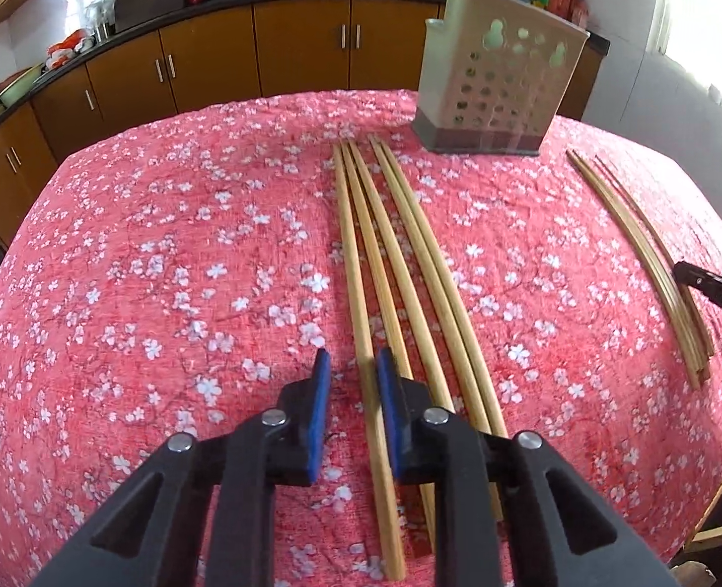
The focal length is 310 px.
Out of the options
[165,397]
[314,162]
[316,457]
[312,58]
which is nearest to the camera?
[316,457]

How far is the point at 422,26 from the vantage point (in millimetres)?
913

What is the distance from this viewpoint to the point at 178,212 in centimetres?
17.9

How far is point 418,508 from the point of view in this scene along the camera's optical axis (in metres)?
0.10

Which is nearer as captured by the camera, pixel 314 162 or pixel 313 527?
pixel 313 527

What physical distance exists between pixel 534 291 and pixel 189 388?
0.606ft

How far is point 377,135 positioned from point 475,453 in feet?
0.80

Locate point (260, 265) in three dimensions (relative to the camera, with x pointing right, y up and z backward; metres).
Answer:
(-0.053, 0.015, -0.157)

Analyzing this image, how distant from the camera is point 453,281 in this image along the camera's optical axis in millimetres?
152

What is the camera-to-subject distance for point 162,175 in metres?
0.20

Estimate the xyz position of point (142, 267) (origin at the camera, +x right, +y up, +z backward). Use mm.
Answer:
(-131, 14, -152)

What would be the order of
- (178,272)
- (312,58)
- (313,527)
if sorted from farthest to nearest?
(312,58) > (178,272) > (313,527)

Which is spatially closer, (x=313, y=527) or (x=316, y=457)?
(x=316, y=457)

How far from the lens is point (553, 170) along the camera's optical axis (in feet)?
0.79

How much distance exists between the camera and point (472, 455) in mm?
63

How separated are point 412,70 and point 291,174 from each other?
129.9cm

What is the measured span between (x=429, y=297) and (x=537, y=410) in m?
0.08

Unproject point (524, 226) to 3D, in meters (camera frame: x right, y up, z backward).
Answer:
(0.112, 0.045, -0.187)

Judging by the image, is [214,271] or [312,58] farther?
[312,58]

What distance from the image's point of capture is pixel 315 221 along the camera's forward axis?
0.581ft

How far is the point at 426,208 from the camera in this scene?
190mm

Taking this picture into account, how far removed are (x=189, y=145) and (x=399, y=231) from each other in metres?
0.21

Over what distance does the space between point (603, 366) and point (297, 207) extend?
0.679ft
